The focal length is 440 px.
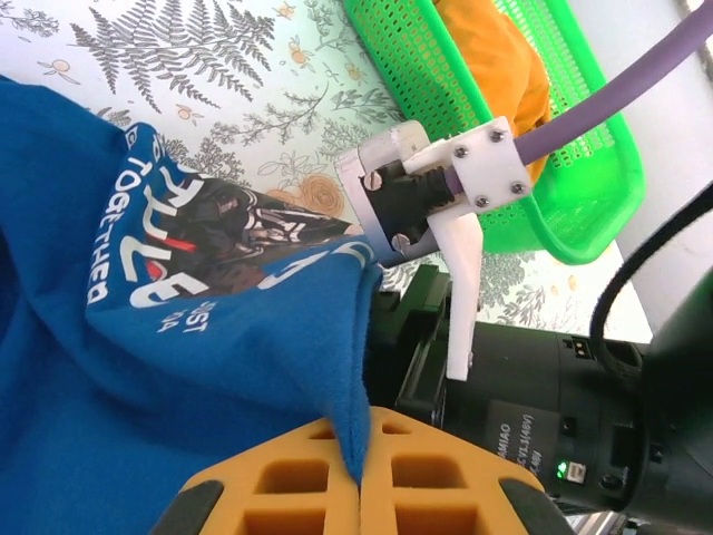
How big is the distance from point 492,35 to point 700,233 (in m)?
0.515

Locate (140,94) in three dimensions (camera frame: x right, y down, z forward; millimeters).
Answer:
(-140, -115, 289)

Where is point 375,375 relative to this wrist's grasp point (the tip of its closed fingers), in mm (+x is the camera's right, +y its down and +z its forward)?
(6, 1, 53)

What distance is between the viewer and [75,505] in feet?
0.609

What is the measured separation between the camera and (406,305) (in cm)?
16.4

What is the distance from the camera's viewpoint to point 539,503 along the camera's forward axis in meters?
0.057

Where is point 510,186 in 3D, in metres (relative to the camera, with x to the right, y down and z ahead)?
(0.041, -0.021, 0.113)

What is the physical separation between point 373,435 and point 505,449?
76mm

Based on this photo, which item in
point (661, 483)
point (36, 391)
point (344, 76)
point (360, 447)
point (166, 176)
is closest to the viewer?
point (360, 447)

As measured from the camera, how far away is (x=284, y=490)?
7.3 centimetres

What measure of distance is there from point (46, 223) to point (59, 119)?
0.058 metres

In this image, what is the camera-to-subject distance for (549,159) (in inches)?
21.58

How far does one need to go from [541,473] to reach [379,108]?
0.358 metres

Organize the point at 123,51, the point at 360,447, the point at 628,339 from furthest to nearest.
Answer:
the point at 628,339 > the point at 123,51 > the point at 360,447

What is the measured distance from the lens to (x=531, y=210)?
342mm

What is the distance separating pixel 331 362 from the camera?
0.287 ft

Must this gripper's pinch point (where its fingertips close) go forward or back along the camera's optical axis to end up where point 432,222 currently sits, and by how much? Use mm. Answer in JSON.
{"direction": "forward", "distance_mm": 29}

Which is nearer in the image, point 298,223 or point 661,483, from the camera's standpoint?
point 661,483

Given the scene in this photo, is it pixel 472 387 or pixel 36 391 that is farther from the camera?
pixel 36 391

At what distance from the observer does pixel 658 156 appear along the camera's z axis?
678 mm

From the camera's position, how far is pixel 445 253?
0.124m

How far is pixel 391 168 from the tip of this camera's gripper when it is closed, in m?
0.068

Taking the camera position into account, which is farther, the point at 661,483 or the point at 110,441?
the point at 110,441

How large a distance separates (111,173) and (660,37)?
76.2 cm

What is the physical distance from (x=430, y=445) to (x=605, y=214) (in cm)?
45.1

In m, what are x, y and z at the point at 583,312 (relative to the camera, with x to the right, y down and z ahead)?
(0.281, 0.055, 0.530)

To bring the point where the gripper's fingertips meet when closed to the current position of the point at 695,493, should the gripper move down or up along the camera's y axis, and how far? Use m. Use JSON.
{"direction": "down", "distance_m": 0.027}
